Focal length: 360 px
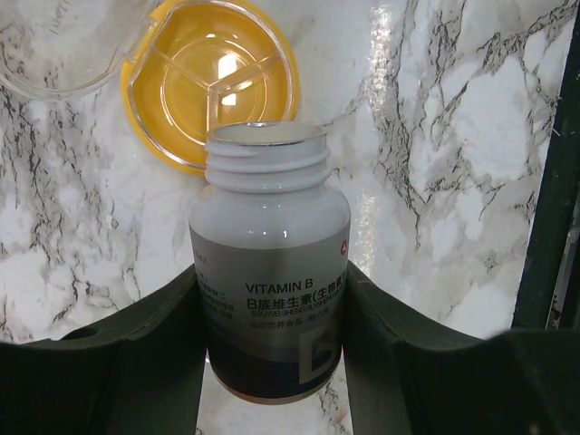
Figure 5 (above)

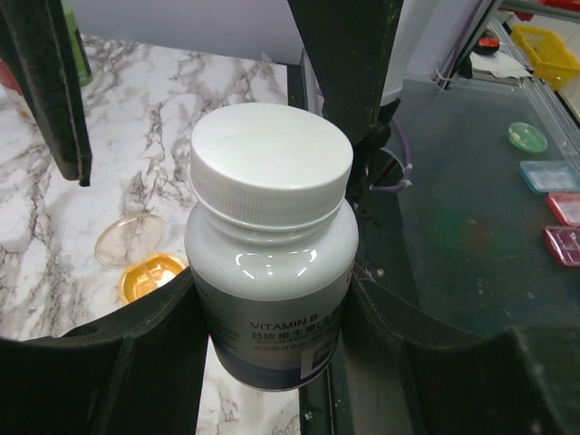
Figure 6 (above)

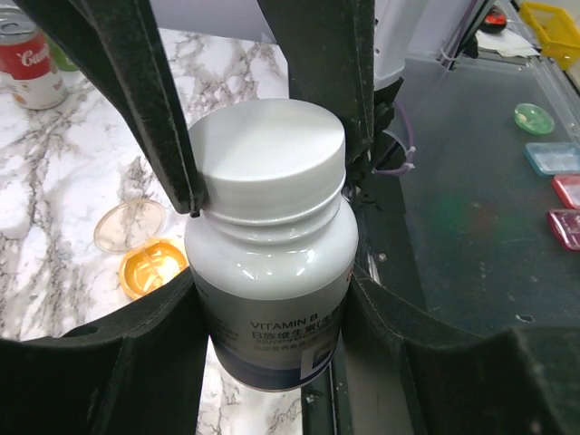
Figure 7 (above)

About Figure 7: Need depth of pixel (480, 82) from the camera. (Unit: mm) 709 mm.
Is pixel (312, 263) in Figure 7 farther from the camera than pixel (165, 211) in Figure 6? Nope.
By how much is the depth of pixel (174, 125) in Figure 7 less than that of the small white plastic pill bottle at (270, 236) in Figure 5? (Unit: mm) 24 mm.
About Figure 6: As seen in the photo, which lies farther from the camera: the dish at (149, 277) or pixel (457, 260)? Pixel (457, 260).
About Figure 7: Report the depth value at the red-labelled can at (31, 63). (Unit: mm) 430 mm.
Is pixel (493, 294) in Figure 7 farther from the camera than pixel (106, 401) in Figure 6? Yep.
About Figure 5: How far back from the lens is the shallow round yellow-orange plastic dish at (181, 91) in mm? 157 mm.
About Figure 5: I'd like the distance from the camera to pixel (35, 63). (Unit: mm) 157 mm.
